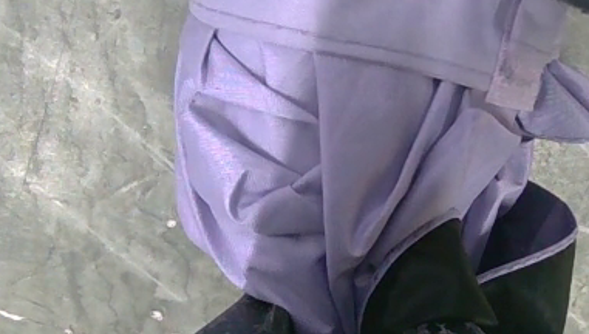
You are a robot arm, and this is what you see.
Say whether the spot at pixel [586, 212] sits closer to the lens than the spot at pixel [472, 200] does. (yes/no)
Answer: no
Say whether the spot at pixel [452, 269] sits closer to the lens than the spot at pixel [164, 286] does. (yes/no)
Answer: yes
Say whether the spot at pixel [25, 27] sits closer to the lens than the spot at pixel [2, 325] does. (yes/no)
Answer: yes
Compute the depth of the spot at pixel [158, 220] in camera coordinates. Reply in plain English.
Answer: Somewhere near 0.176 meters.
What's the straight distance from the spot at pixel [586, 212] over to the spot at pixel [452, 269]? Reply in plain English.
Answer: ~0.079 meters
